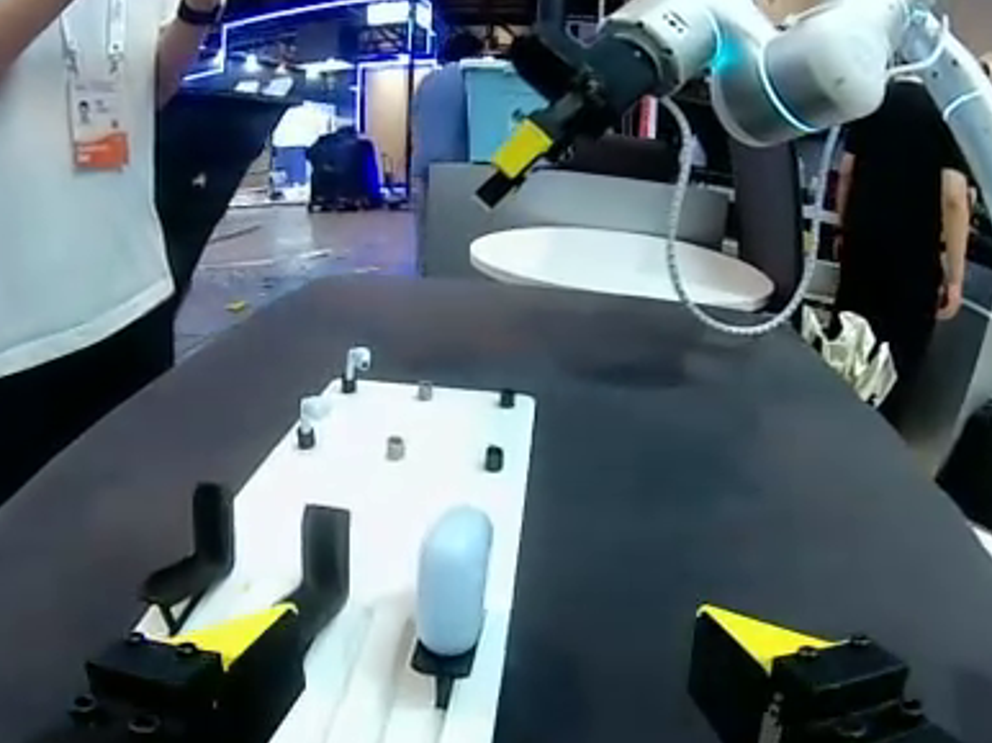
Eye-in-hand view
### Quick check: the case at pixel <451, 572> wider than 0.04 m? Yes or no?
No.

